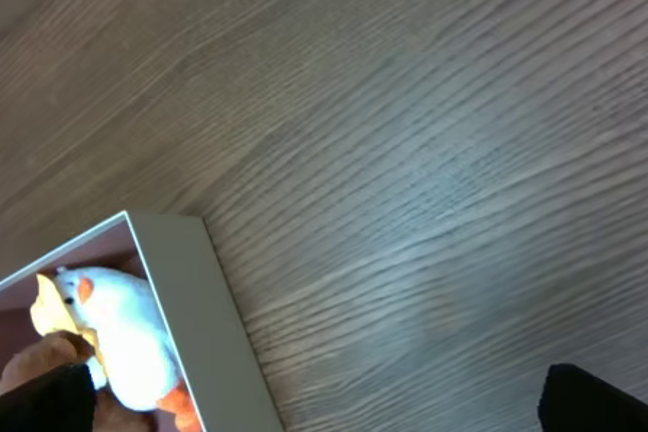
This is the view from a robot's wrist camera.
Operator: Estimate how much forward motion is left before the fingertips draw even with the brown plush.
A: 0.101 m
B: 0.187 m
C: 0.640 m
D: 0.346 m
Robot: B
Operator: To point the jaws dead-on at the brown plush, how much should they move horizontally and vertically in the gripper's frame?
A: left 0.146 m / up 0.225 m
B: left 0.146 m / down 0.225 m
C: right 0.146 m / down 0.225 m
D: right 0.146 m / up 0.225 m
Robot: B
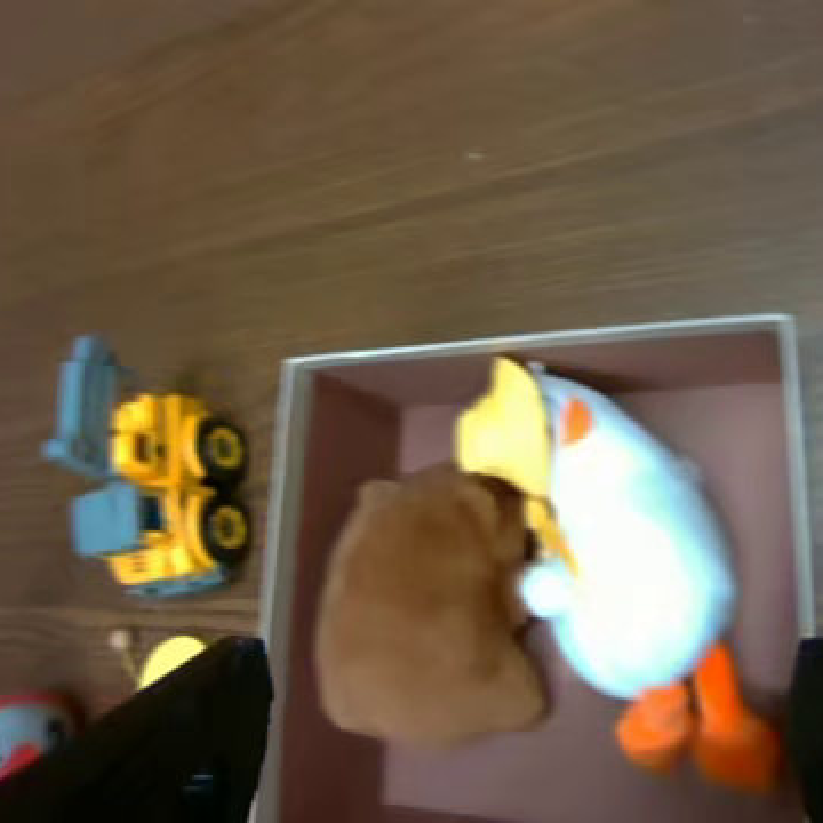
Operator: Estimate how much forward motion is left before the fingertips draw even with the yellow toy at (161,522).
A: 0.235 m
B: 0.154 m
Robot: A
